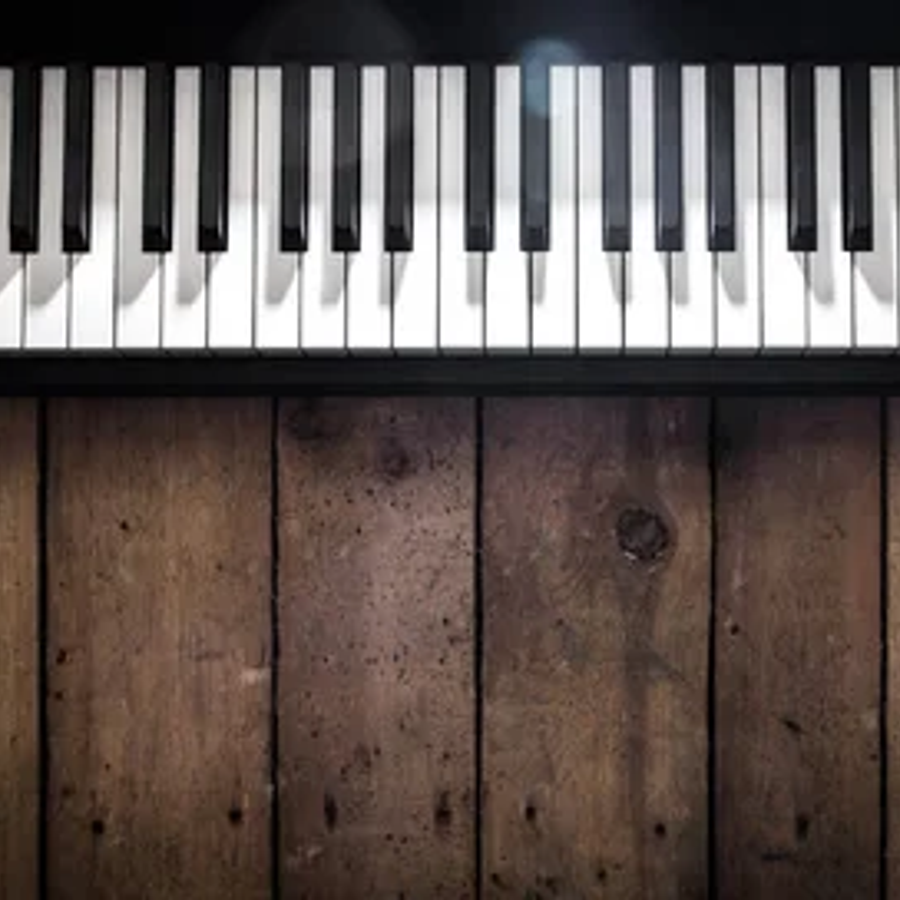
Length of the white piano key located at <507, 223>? 14.6 cm.
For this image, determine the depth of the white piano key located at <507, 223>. 84.7 cm.
